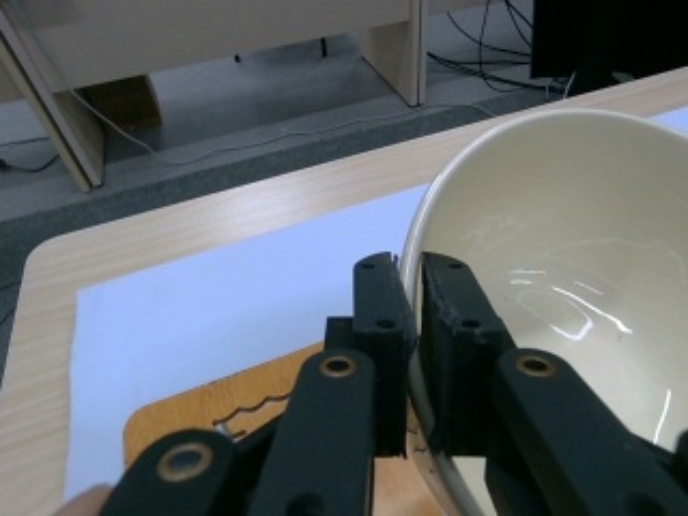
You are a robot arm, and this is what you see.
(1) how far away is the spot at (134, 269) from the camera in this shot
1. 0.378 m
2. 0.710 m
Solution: 1
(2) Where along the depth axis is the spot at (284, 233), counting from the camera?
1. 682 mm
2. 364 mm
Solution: 2
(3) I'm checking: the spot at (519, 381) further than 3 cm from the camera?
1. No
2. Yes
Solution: 2
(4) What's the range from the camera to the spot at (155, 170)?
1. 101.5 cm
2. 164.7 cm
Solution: 2
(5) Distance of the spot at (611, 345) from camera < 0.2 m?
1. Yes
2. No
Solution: 1
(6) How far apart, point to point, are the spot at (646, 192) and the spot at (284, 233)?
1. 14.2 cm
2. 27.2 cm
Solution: 2
